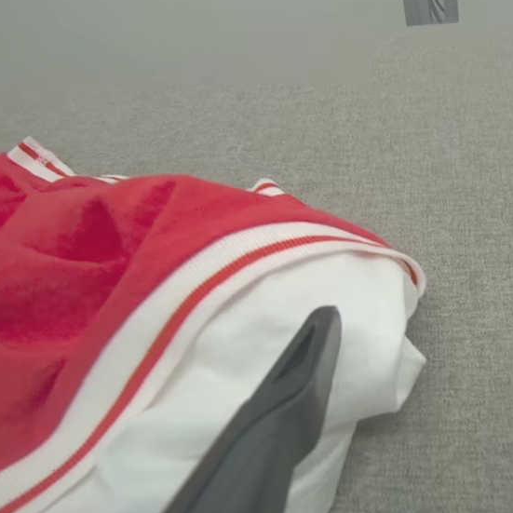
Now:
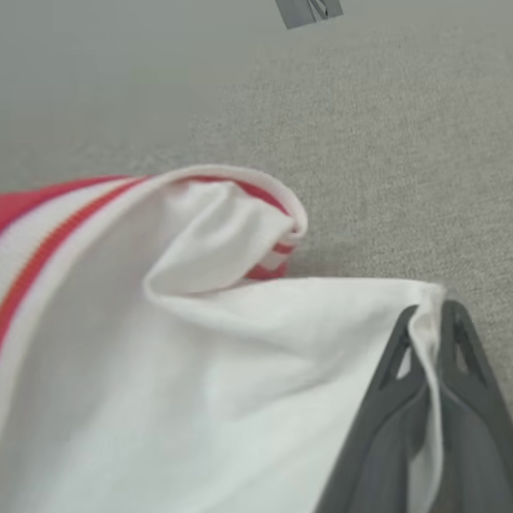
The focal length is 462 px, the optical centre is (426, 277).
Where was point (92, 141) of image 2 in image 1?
[296, 92]
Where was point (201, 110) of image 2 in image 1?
[389, 83]
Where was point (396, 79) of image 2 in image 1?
out of view
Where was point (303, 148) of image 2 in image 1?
[485, 129]
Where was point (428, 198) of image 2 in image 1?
out of view
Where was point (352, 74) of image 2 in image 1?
out of view
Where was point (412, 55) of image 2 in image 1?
out of view
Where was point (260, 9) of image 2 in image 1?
out of view
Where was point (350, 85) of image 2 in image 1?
out of view
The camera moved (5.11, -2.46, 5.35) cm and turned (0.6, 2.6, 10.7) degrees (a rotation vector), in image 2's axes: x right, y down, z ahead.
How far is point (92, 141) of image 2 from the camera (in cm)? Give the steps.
In image 1: (296, 92)
Lens distortion: small
With the camera's turn undone = (296, 92) rotated by (-0.6, -2.6, -10.7) degrees = (241, 124)
Shift in x = 241 - 92 = 149 px
Pixels from centre = 241 - 426 = -185 px
Depth = (focal length * move right - pixels from centre * move ahead) / shift = (462 * 5.11 - (-185) * 5.35) / 149 = (2360.82 - (-989.75)) / 149 = 3350.57 / 149 = 22.5 cm
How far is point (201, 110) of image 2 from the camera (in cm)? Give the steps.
In image 1: (389, 83)
Lens distortion: small
With the camera's turn undone = (389, 83) rotated by (-0.6, -2.6, -10.7) degrees = (333, 100)
Shift in x = 333 - 201 = 132 px
Pixels from centre = 333 - 426 = -93 px
Depth = (focal length * move right - pixels from centre * move ahead) / shift = (462 * 5.11 - (-93) * 5.35) / 132 = (2360.82 - (-497.55)) / 132 = 2858.37 / 132 = 21.7 cm
